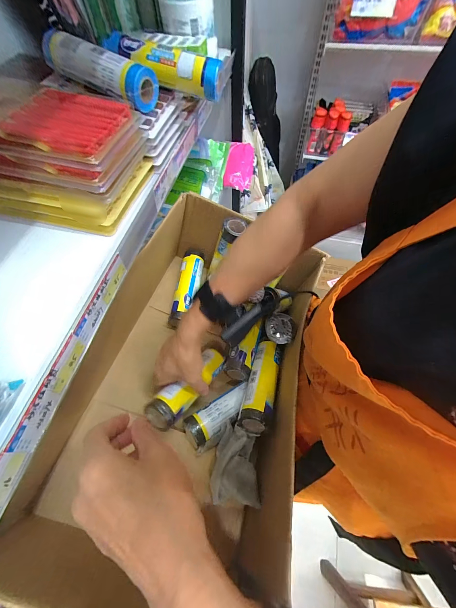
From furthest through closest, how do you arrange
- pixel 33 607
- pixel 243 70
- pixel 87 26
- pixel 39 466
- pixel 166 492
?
pixel 243 70
pixel 87 26
pixel 39 466
pixel 33 607
pixel 166 492

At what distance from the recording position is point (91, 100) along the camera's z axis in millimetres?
300

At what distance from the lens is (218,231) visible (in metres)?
0.53

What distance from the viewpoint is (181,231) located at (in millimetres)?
536

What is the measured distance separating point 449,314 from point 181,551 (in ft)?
0.63

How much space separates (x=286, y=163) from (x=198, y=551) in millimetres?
1510

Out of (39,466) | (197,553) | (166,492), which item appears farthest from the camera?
(39,466)

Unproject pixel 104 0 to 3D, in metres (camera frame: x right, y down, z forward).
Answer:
(-0.247, -0.610, 0.517)

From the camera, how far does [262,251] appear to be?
11.22 inches

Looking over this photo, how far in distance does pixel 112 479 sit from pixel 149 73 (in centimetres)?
43.0

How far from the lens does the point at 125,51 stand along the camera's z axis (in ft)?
1.14

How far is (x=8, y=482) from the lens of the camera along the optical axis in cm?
21.1

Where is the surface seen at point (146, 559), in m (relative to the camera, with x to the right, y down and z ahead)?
(-0.046, 0.144, 0.145)

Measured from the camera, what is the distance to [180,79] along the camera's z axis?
1.146ft

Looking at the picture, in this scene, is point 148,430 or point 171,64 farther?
point 171,64

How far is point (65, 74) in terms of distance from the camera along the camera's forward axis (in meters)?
0.36

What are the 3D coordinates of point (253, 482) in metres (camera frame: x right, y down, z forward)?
(0.039, 0.270, 0.389)

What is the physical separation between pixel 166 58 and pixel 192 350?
1.282ft

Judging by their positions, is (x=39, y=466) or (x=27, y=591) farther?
(x=39, y=466)

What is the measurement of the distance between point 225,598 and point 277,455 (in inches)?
11.40

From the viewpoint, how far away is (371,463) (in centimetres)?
20.1

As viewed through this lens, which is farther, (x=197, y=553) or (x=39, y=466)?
(x=39, y=466)

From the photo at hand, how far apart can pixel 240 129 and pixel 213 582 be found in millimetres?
1226
